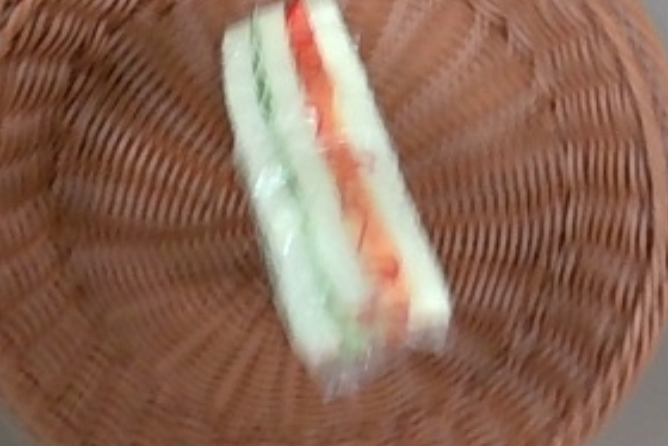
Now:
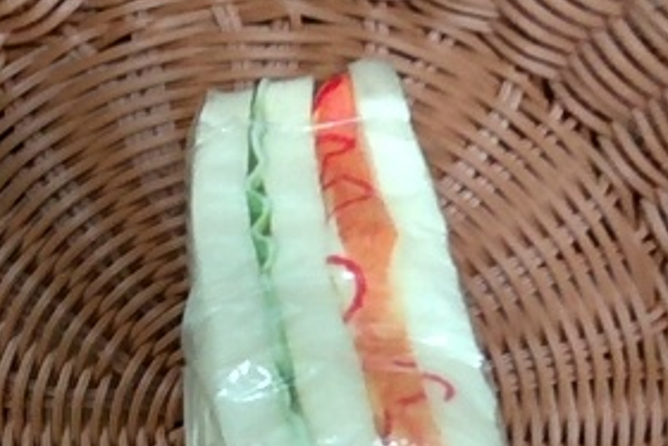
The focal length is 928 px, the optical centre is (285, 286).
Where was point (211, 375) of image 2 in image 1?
[252, 182]
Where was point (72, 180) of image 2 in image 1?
[164, 95]
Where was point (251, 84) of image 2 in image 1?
[251, 13]
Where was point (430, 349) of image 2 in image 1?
[360, 143]
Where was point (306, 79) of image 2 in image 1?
[281, 3]
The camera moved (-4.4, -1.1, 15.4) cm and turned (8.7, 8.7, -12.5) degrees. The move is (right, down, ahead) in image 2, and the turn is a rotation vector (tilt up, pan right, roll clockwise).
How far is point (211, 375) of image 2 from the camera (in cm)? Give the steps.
Same point in image 1: (252, 182)
Lens distortion: small
With the camera's turn undone = (252, 182) rotated by (-8.7, -8.7, 12.5) degrees = (119, 302)
Parallax in x = 119 - 211 = -92 px
Pixels from centre = 119 - 285 = -166 px
Depth = (focal length * move right - pixels from centre * move ahead) / parallax = (928 * (-4.4) - (-166) * 15.4) / (-92) = (-4083.2 - (-2556.4)) / (-92) = -1526.8 / (-92) = 16.6 cm
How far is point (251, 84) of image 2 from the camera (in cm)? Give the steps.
Same point in image 1: (251, 13)
Lens distortion: small
With the camera's turn undone = (251, 13) rotated by (-8.7, -8.7, 12.5) degrees = (156, 141)
Parallax in x = 156 - 251 = -95 px
Pixels from centre = 156 - 285 = -129 px
Depth = (focal length * move right - pixels from centre * move ahead) / parallax = (928 * (-4.4) - (-129) * 15.4) / (-95) = (-4083.2 - (-1986.6)) / (-95) = -2096.6 / (-95) = 22.1 cm
